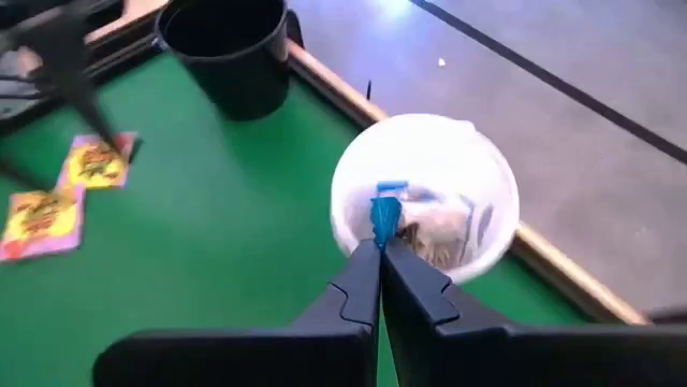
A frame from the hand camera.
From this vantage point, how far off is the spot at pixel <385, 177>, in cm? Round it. That's 36 cm.
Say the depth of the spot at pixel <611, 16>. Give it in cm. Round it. About 185 cm.
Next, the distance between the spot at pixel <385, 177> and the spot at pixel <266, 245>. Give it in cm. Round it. My estimate is 15 cm.
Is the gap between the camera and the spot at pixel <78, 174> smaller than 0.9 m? Yes.
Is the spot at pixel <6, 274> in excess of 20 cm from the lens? Yes.
